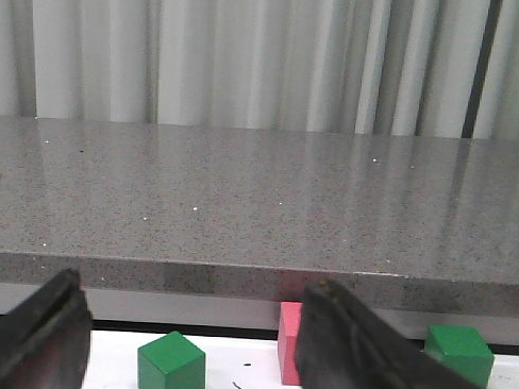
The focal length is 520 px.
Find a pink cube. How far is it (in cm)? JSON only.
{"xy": [289, 321], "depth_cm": 53.8}
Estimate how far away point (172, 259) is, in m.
0.580
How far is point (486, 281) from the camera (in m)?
0.558
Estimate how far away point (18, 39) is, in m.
1.168
